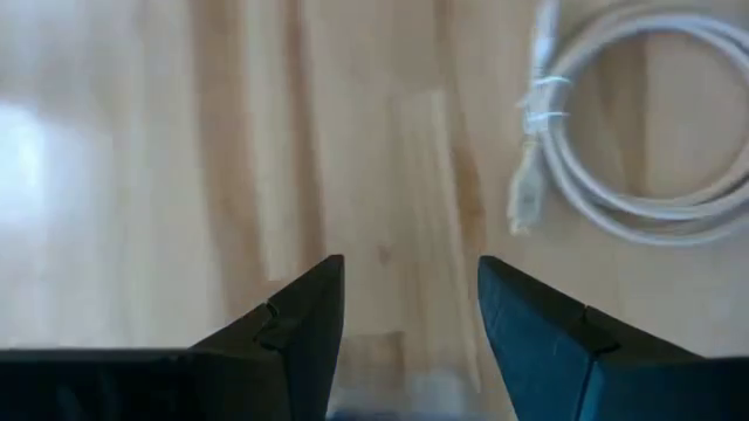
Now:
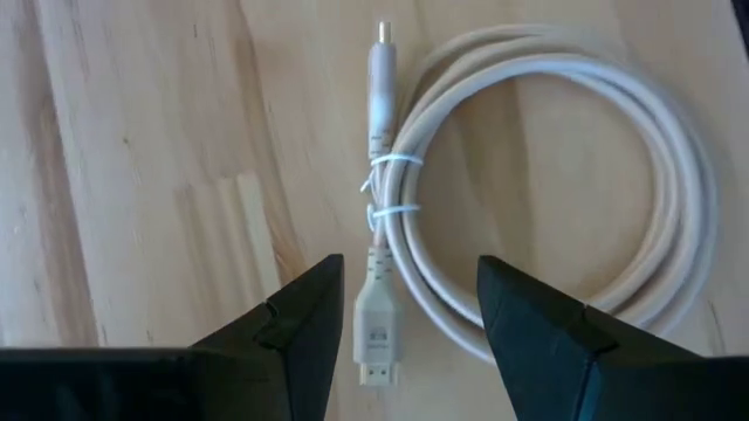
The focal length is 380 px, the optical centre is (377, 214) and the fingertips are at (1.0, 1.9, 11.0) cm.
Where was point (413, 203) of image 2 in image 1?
[564, 111]
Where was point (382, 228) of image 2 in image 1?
[536, 130]
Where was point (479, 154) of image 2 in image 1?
[609, 88]
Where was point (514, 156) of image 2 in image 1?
[637, 92]
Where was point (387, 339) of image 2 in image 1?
[535, 204]
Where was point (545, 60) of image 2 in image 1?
[672, 16]
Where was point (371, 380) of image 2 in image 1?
[518, 231]
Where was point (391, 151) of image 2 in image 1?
[550, 75]
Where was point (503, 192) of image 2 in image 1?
[626, 118]
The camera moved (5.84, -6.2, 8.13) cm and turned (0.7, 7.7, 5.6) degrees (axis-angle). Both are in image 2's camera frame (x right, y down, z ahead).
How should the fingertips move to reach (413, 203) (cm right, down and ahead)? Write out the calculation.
Match in image 1: (564, 111)
Lens distortion: small
Corrected for the turn = (564, 111) rotated by (-0.7, -7.7, -5.6) degrees = (494, 107)
Parallax in y = 107 - 203 = -96 px
Pixels from centre = 107 - 214 = -107 px
Depth = (focal length * move down - pixels from centre * move ahead) / parallax = (380 * (-6.2) - (-107) * 8.13) / (-96) = (-2356 - (-869.91)) / (-96) = -1486.09 / (-96) = 15.5 cm
Right of the camera = (x - centre x) * depth / focal length = (413 - 377) * 15.5 / 380 = 1.5 cm
Down from the camera = (y - centre y) * depth / focal length = (203 - 214) * 15.5 / 380 = -0.4 cm
Offset = (right, down, depth) - fingertips = (1.5, -0.4, 15.5) - (1.0, 1.9, 11.0) = (0.5, -2.3, 4.5) cm
Between the fingers? no
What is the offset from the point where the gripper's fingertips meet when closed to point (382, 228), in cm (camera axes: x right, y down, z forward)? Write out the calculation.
Match in image 1: (536, 130)
Lens distortion: small
Corrected for the turn = (536, 130) rotated by (-0.7, -7.7, -5.6) degrees = (470, 126)
Parallax in y = 126 - 228 = -102 px
Pixels from centre = 126 - 214 = -88 px
Depth = (focal length * move down - pixels from centre * move ahead) / parallax = (380 * (-6.2) - (-88) * 8.13) / (-102) = (-2356 - (-715.44)) / (-102) = -1640.56 / (-102) = 16.1 cm
Right of the camera = (x - centre x) * depth / focal length = (382 - 377) * 16.1 / 380 = 0.2 cm
Down from the camera = (y - centre y) * depth / focal length = (228 - 214) * 16.1 / 380 = 0.6 cm
Offset = (right, down, depth) - fingertips = (0.2, 0.6, 16.1) - (1.0, 1.9, 11.0) = (-0.8, -1.3, 5.1) cm
Between the fingers? no
